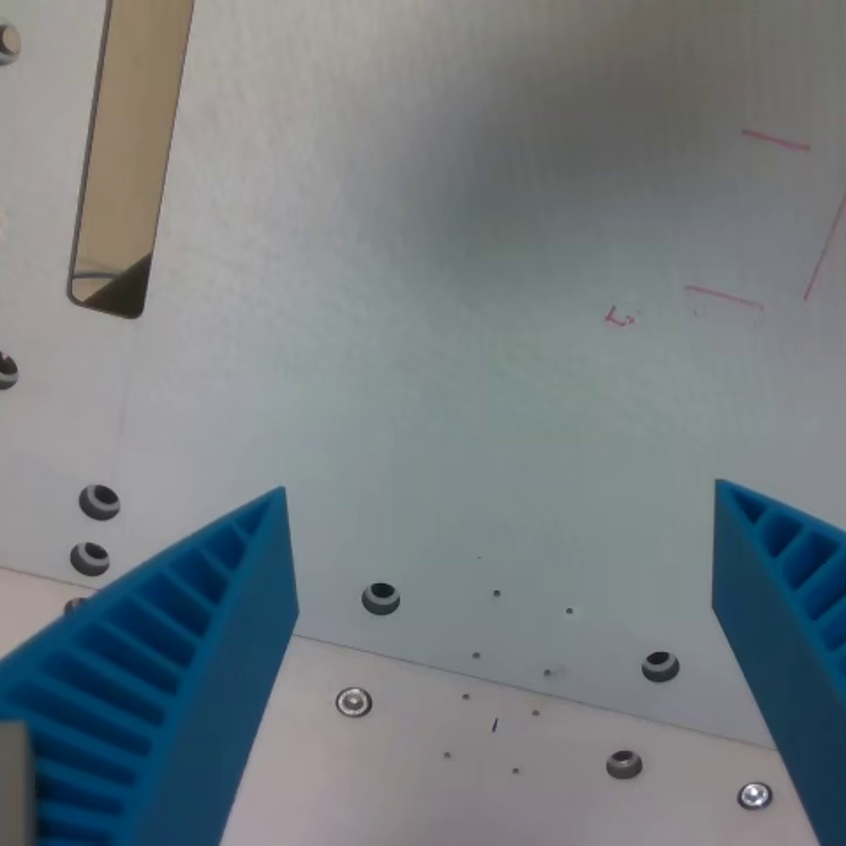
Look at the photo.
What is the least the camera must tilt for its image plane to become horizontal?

around 21 degrees

